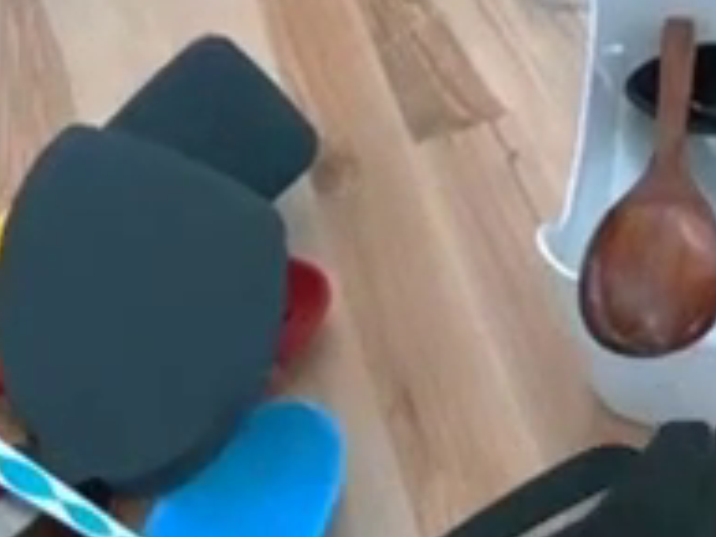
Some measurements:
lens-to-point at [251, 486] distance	38.8 cm.
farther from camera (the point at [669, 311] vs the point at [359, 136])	The point at [359, 136].
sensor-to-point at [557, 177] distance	46.8 cm.
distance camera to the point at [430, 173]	48.7 cm.
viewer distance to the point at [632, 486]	8.7 cm.
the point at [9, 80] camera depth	59.7 cm.
